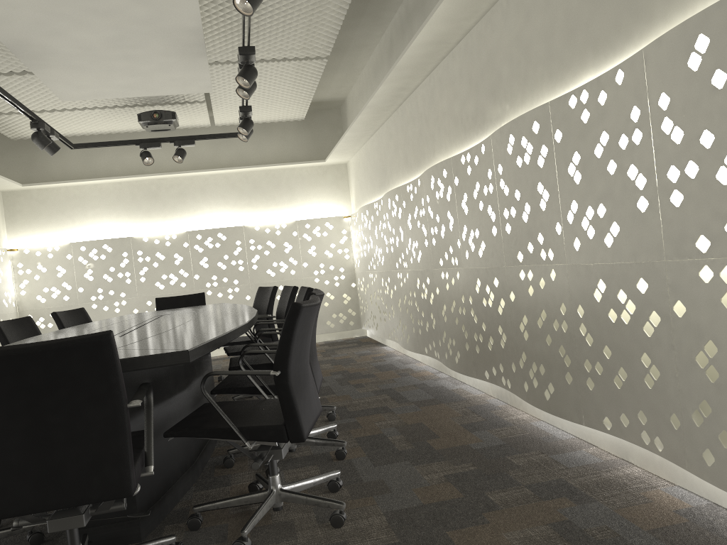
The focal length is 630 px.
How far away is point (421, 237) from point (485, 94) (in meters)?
1.36

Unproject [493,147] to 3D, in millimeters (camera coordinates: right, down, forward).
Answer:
(632, -611, 3072)

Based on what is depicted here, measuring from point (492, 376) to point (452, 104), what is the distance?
1606mm

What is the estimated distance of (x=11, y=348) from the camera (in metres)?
1.56

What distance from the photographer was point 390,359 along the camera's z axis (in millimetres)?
5417

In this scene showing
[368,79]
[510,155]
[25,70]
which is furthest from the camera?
[368,79]

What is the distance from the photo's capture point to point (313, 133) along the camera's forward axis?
725 cm

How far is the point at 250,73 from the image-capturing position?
3415mm

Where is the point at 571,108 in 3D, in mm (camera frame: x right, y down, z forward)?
(782, -616, 2370)

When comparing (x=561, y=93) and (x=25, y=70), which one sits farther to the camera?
(x=25, y=70)

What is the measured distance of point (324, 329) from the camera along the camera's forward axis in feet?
23.3

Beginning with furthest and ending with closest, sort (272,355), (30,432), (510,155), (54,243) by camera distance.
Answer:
(54,243) > (272,355) > (510,155) > (30,432)

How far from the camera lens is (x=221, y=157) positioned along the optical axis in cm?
705

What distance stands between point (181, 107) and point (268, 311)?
7.88 ft

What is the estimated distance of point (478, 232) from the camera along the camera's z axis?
3.58m

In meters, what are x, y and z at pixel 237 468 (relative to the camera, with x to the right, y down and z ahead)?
(-0.57, 0.88, 2.82)

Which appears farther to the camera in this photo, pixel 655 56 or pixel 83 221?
pixel 83 221

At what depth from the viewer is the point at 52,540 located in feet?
7.34

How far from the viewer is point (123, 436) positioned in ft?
5.51

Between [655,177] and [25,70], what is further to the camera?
[25,70]

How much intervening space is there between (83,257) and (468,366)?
4.64 metres

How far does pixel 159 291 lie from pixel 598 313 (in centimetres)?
540

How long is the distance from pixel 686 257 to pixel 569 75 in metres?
0.97
